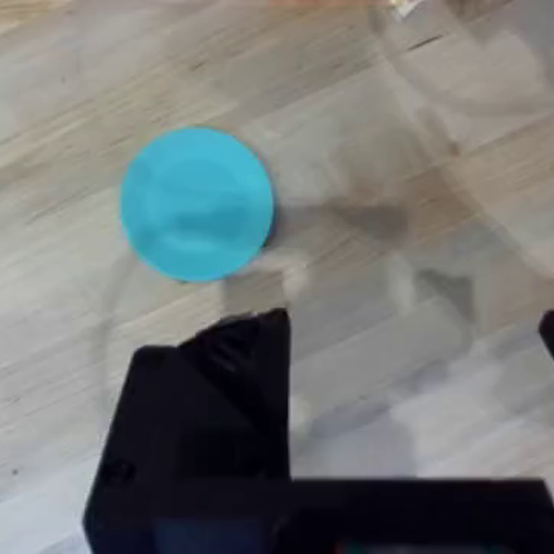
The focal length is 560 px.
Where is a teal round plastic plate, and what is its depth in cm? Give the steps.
Location: (196, 194)
Opposite edges: (120, 204), (273, 204)
Size in pixels = 273 - 120 = 153 px
Physical size: about 11.4 cm
Distance = focal length * physical size / size in pixels = 560 * 11.4 / 153 = 41.7 cm
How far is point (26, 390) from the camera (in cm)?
42.6
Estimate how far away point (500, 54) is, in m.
0.435
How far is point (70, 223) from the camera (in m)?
0.425
